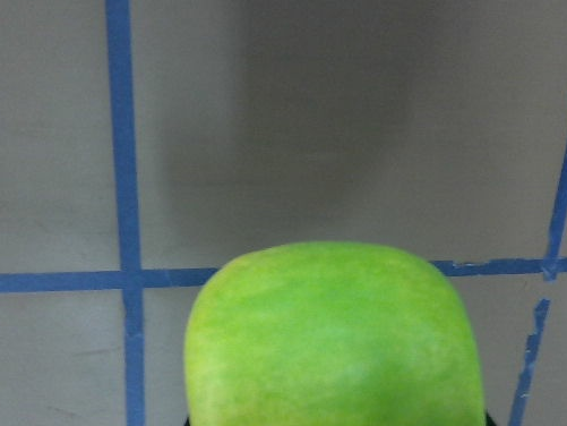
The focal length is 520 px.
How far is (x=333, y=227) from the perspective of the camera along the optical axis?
0.28 metres

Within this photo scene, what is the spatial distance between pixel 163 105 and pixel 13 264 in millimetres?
105

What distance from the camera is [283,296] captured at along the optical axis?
0.395ft

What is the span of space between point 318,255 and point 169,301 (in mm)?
160

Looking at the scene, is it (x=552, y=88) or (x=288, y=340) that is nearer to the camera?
(x=288, y=340)

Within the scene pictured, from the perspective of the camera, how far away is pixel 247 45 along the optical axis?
0.24 metres

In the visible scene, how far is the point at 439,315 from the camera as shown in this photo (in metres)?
0.12

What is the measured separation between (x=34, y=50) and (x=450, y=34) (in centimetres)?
19.2

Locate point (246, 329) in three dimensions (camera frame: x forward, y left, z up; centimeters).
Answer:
(11.7, 0.8, -2.6)

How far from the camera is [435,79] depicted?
0.27m

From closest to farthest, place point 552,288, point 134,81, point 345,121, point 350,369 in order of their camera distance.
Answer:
point 350,369, point 134,81, point 345,121, point 552,288

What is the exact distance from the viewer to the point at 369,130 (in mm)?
267

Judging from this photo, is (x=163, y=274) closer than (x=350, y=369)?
No

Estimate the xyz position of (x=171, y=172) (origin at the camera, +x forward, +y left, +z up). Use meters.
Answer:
(0.255, 0.054, 0.019)

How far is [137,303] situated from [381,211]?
0.14 meters

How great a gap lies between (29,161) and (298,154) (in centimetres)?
12.4

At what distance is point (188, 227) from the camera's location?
26.3 cm

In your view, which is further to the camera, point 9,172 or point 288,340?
point 9,172

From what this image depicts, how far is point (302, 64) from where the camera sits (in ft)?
0.83

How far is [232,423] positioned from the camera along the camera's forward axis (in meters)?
0.11

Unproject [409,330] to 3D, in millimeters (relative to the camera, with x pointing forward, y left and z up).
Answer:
(117, -28, -26)

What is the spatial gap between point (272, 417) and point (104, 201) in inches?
6.80

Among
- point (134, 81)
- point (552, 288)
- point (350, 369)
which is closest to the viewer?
point (350, 369)
